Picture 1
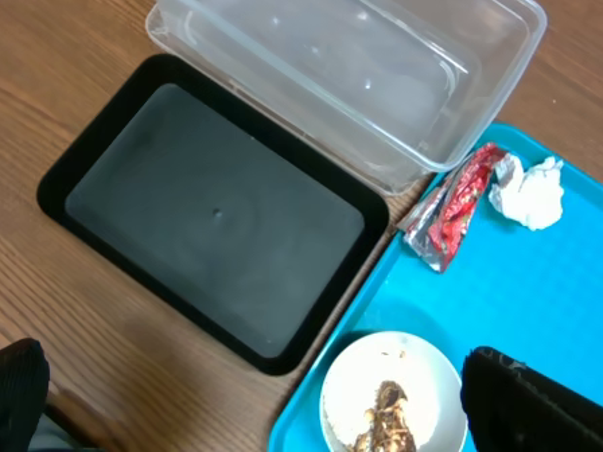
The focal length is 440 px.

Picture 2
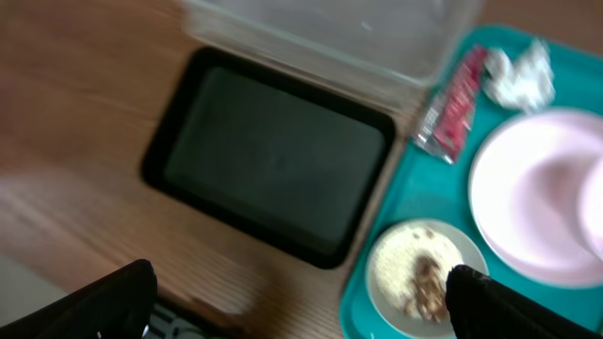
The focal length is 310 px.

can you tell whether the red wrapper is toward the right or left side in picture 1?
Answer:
right
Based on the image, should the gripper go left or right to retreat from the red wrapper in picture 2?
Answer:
left
